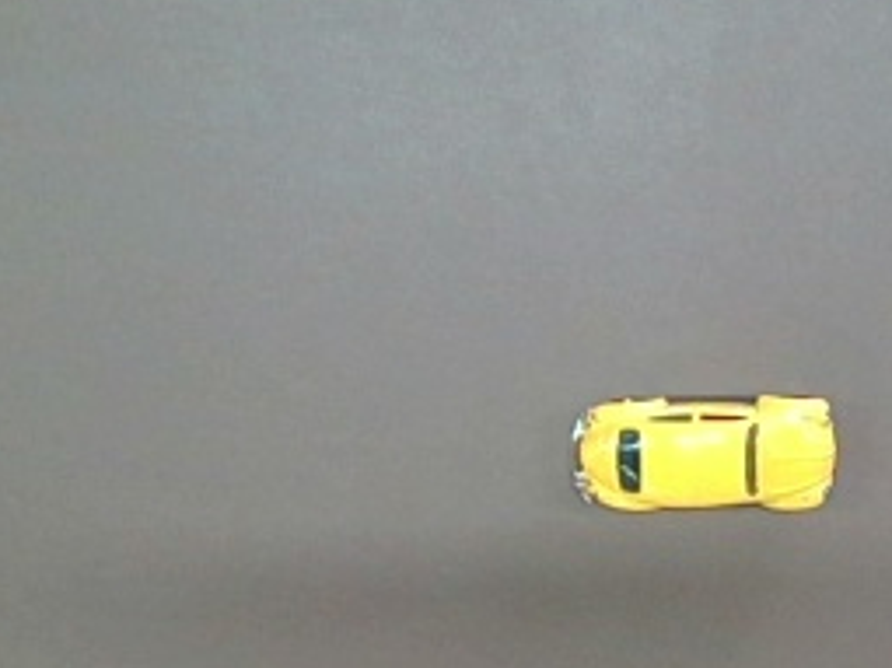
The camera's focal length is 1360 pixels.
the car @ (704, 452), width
4.5 cm
